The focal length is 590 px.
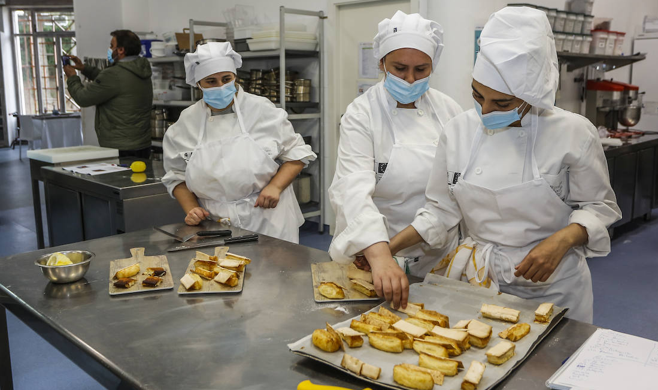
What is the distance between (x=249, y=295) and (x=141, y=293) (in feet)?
0.99

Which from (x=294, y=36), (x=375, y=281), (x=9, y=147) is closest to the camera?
(x=375, y=281)

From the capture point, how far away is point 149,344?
1.33 meters

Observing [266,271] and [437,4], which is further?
[437,4]

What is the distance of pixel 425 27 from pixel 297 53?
3424 millimetres

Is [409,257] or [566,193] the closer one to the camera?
[566,193]

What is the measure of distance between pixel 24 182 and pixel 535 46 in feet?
29.1

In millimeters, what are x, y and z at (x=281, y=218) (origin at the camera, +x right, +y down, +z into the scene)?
(-218, 109, 2715)

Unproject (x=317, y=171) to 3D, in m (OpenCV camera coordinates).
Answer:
(-0.11, -0.23, 5.73)

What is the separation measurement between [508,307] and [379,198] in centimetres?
87

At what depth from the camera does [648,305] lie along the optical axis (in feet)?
12.5

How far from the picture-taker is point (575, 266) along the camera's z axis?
172 centimetres

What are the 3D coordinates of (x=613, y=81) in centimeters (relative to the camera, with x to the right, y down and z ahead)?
(312, -125, 644)

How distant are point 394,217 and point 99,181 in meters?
2.13

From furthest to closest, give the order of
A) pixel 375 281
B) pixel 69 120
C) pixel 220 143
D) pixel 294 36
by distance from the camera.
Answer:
pixel 69 120 > pixel 294 36 > pixel 220 143 > pixel 375 281

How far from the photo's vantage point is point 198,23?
5.55 metres

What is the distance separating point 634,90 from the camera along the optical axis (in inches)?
244

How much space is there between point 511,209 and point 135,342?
1.04 metres

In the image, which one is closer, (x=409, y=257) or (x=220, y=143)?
(x=409, y=257)

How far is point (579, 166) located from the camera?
1.60m

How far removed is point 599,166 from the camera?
163 cm

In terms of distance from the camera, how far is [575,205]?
1689 millimetres

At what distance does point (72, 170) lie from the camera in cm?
396
